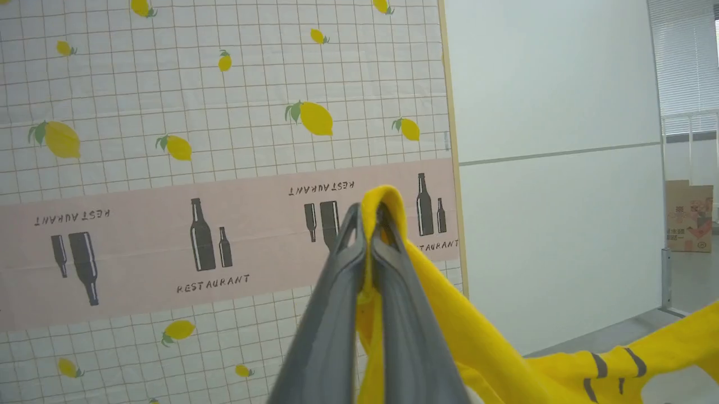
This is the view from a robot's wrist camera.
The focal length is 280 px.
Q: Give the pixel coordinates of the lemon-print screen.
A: x=224, y=139
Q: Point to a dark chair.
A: Not in view
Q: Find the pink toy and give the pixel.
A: Not visible
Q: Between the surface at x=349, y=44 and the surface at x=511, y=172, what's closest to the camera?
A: The surface at x=349, y=44
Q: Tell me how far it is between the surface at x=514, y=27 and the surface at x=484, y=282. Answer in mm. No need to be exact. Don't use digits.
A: Nine hundred fifty-four millimetres
